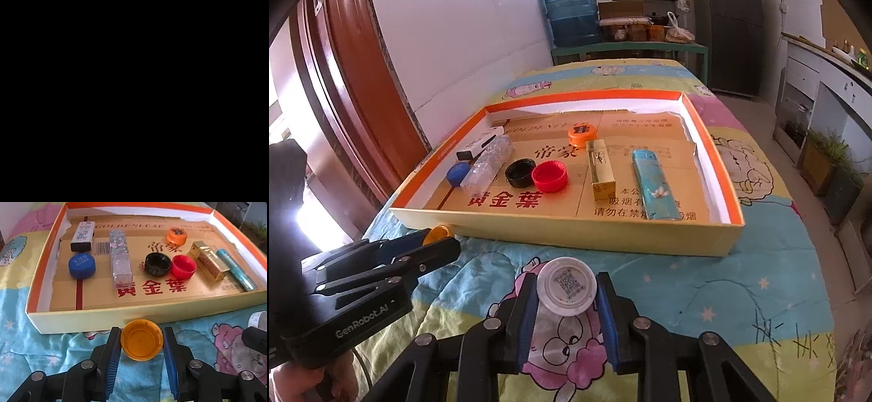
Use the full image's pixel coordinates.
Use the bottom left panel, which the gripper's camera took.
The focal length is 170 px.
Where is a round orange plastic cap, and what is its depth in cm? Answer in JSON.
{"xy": [141, 343], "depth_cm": 12.1}
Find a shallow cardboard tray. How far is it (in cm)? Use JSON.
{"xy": [152, 314], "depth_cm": 13.2}
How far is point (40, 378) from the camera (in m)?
0.062
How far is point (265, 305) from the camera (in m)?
0.189
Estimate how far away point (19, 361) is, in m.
0.104
